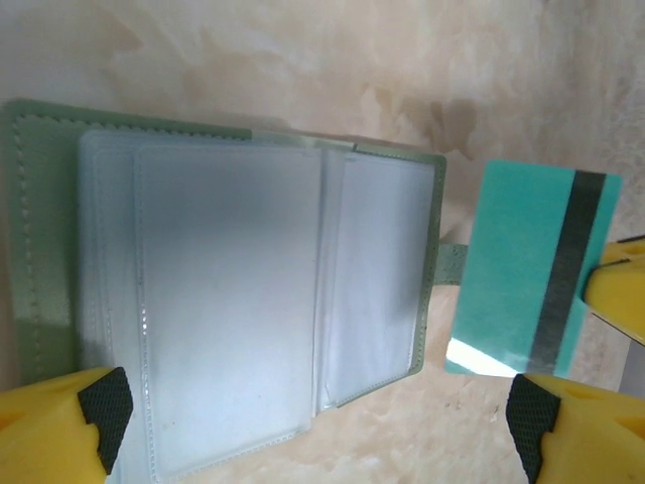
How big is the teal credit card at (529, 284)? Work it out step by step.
Physical size ≈ 8.5 cm
Edges: (510, 376), (555, 168)
Size in the image = √((555 − 510)² + (376 − 168)²) = 213 px
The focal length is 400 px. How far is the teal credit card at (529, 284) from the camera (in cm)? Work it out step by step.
Distance from the camera = focal length × physical size ÷ size in the image = 400 × 8.5 ÷ 213 = 16.0 cm
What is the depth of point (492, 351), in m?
0.163
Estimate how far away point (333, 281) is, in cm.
14.4
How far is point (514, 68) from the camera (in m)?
0.214
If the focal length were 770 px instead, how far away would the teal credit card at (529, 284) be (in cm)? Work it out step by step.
Distance from the camera = focal length × physical size ÷ size in the image = 770 × 8.5 ÷ 213 = 30.7 cm
